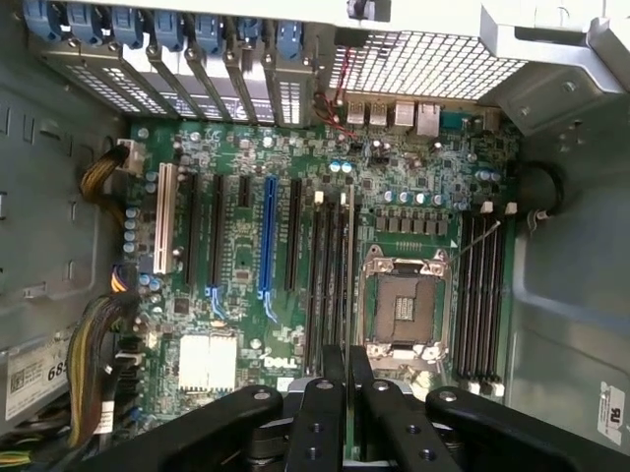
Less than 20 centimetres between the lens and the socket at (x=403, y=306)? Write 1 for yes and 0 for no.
0
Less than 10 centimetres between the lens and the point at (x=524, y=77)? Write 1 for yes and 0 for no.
0
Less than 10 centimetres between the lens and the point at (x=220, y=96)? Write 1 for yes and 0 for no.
0
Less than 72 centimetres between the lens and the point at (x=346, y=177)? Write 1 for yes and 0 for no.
1
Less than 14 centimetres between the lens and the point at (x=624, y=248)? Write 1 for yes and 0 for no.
0
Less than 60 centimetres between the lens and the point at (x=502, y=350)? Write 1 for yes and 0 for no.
1
